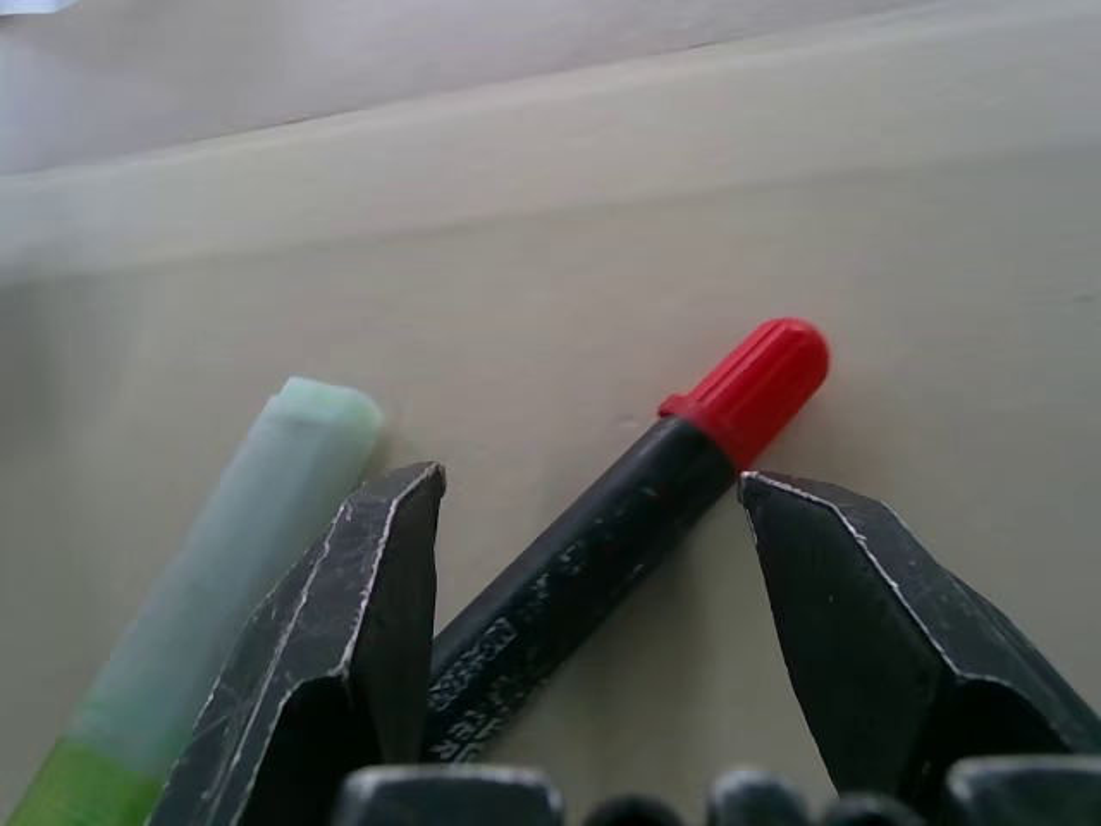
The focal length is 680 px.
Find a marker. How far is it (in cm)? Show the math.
Position in the image: (541, 610)
Edge pixels: (574, 501), (648, 571)
Size in the image = √((648 − 574)² + (571 − 501)²) = 102 px
Real size ≈ 1.7 cm
Distance from the camera = focal length × real size ÷ size in the image = 680 × 1.7 ÷ 102 = 11.3 cm
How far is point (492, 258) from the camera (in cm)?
14.6
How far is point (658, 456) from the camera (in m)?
0.11
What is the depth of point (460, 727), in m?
0.10
